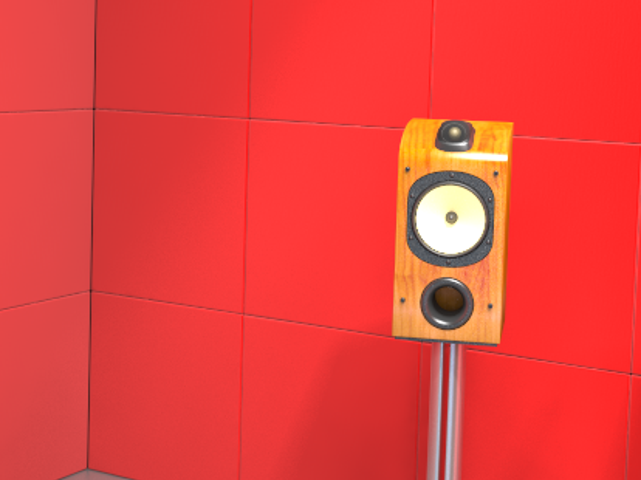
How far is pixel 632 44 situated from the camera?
9.64 ft

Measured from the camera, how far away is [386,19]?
10.6 ft

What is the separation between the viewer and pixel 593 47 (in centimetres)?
298

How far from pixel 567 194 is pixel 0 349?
4.81 feet

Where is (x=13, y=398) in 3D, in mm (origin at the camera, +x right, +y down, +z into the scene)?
(-791, 407, 3531)

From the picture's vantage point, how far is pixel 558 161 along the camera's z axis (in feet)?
10.0

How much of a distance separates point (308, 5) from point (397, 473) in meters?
1.15

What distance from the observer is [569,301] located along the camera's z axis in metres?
3.08

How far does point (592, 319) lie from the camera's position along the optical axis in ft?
10.0

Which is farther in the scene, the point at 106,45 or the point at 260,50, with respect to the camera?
the point at 106,45

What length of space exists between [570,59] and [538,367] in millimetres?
693

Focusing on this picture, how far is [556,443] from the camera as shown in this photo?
3.13 m

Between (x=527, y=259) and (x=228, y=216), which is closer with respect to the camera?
(x=527, y=259)

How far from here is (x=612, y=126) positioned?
2.98 m

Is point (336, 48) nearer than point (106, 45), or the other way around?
point (336, 48)

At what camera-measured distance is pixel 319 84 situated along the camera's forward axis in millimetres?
3330

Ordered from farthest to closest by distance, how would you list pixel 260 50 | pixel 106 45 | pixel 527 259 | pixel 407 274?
1. pixel 106 45
2. pixel 260 50
3. pixel 527 259
4. pixel 407 274

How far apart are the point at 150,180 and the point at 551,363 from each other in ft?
3.84

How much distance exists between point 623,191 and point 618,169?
0.16 ft

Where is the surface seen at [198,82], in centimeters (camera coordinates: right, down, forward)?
(-31, -40, 351)

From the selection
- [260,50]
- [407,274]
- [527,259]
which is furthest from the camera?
[260,50]

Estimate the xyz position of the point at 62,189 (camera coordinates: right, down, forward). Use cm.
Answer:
(-68, -13, 361)

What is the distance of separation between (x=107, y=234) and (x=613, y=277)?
4.59 feet
